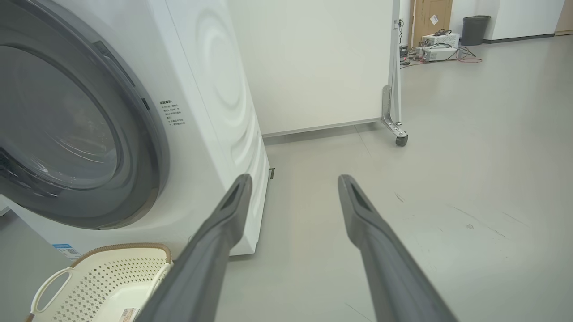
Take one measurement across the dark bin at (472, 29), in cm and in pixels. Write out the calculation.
Physical size ≈ 24.6 cm
Edge pixels: (462, 29), (485, 31)
Size in the image = sqrt((485 - 462)^2 + (31 - 29)^2) = 23 px
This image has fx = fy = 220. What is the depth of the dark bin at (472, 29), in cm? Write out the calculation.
Depth = focal length * physical size / size in the image = 220 * 24.6 / 23 = 235.3 cm
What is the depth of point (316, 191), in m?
0.87
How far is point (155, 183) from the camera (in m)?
0.43
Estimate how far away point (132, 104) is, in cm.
34.8
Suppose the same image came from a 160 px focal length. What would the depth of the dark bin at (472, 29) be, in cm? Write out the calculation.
Depth = focal length * physical size / size in the image = 160 * 24.6 / 23 = 171.1 cm
